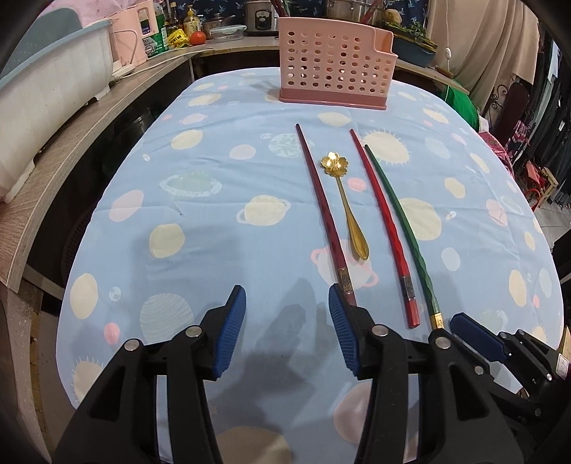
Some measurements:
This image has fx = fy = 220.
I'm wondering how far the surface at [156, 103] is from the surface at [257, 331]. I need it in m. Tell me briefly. Roughly 0.699 m.
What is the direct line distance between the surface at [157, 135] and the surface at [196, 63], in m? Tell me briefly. Just about 0.607 m.
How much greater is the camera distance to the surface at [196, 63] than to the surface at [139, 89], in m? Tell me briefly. About 0.329 m.
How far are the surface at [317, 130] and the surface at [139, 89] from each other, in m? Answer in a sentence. My estimate is 0.330 m.
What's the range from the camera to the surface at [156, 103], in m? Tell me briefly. Close to 0.500 m.
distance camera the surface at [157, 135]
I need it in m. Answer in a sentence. It's roughly 0.264 m from the lens.
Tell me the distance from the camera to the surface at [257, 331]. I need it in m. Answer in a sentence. That's 0.133 m.
